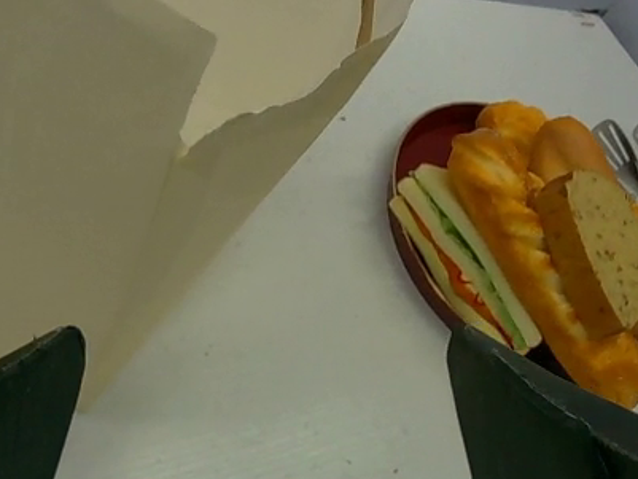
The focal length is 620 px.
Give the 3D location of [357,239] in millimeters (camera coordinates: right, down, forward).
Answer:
(31, 0, 503)

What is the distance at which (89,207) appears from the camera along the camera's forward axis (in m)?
0.212

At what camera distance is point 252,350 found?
1.361 feet

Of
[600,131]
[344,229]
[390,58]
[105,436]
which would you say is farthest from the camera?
[600,131]

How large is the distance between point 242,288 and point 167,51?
0.293 metres

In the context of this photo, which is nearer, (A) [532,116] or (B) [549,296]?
(B) [549,296]

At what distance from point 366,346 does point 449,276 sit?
8.3 centimetres

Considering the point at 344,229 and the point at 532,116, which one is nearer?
the point at 344,229

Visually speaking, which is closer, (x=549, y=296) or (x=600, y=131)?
(x=549, y=296)

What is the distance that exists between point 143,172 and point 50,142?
0.034 meters

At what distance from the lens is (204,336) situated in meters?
0.408

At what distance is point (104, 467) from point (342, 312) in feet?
0.636

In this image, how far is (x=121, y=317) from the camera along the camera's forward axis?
0.264m

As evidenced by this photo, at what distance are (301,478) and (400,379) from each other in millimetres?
106

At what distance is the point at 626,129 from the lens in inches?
30.35

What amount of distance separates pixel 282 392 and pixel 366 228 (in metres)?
0.165

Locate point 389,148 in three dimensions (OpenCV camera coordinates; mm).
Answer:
(65, -85, 578)

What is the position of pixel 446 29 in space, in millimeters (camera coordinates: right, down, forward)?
(151, -250, 734)

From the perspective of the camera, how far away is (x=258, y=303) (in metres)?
0.436

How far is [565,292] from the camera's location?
41.8 centimetres

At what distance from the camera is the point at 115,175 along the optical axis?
0.196 m

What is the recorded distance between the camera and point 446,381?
0.463 metres

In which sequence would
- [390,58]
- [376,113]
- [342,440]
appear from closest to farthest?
[342,440] < [376,113] < [390,58]
